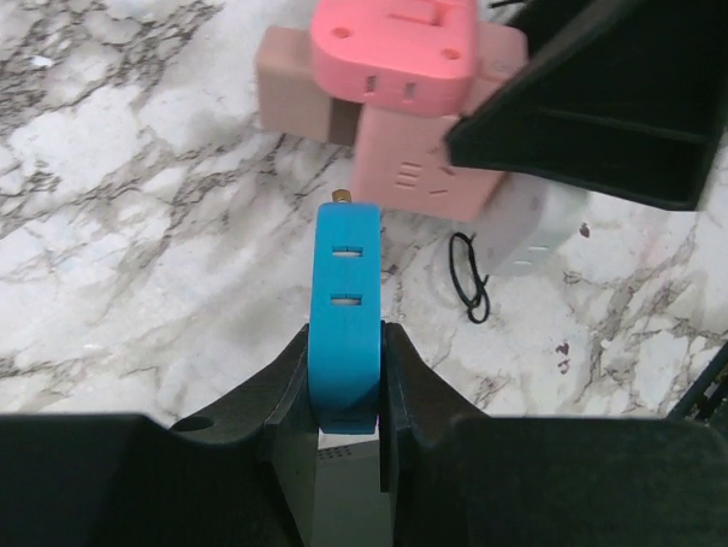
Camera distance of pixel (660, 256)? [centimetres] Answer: About 32.4 cm from the camera.
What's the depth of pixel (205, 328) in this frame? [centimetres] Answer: Depth: 24.5 cm.
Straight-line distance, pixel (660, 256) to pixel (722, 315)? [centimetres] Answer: roughly 7.2 cm
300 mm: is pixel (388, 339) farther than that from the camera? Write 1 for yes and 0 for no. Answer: 0
